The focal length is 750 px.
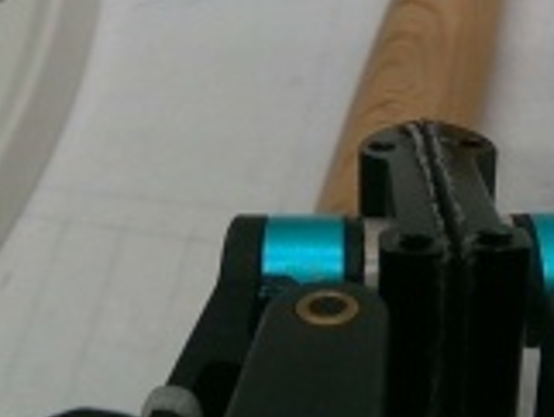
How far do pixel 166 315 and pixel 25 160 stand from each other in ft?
0.199

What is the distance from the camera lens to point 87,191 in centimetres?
18.1

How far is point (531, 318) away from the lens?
0.250ft

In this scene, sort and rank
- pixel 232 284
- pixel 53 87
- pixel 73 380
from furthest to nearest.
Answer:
pixel 53 87, pixel 73 380, pixel 232 284

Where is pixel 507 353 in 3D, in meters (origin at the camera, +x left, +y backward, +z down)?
(-0.024, -0.076, 0.015)

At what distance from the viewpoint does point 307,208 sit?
5.66 inches

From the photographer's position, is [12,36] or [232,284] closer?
[232,284]

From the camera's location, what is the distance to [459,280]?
0.075 metres

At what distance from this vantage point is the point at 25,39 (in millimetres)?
193

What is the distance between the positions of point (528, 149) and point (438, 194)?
0.159 feet

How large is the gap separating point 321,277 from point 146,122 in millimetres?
107

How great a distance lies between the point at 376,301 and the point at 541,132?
0.069 meters

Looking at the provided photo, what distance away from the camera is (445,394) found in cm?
8.1

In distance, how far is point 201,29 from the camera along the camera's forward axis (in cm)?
18.0

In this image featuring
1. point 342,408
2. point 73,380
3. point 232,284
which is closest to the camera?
point 342,408

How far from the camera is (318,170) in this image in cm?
14.8

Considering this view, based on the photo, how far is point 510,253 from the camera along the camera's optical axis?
0.073 metres

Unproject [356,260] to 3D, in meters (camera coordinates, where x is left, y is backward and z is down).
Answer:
(-0.009, -0.082, 0.006)

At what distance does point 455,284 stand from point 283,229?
0.067ft

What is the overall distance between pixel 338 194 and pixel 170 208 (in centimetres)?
5.3

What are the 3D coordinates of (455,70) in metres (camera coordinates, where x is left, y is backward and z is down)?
(-0.030, -0.123, -0.023)

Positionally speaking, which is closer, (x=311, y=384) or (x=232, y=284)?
(x=311, y=384)
